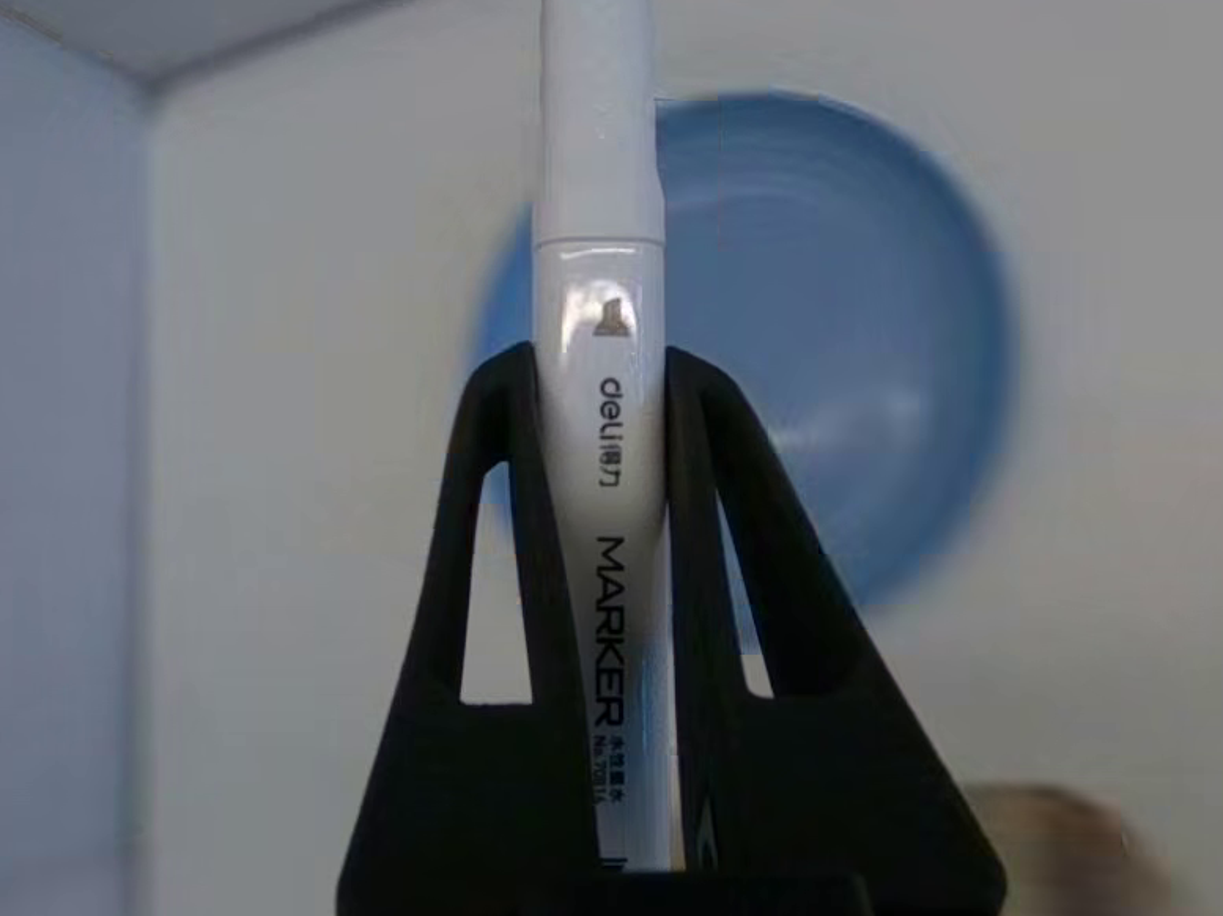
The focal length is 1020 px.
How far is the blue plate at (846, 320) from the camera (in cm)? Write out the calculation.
Real size ~ 17.6 cm
Opposite edges: (696, 100), (975, 489)
Size in pixels = sqrt((975 - 696)**2 + (489 - 100)**2) = 479 px
Depth = focal length * real size / size in pixels = 1020 * 17.6 / 479 = 37.5 cm
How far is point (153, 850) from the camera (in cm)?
48.9
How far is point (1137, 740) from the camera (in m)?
0.309
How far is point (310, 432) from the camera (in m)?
0.483
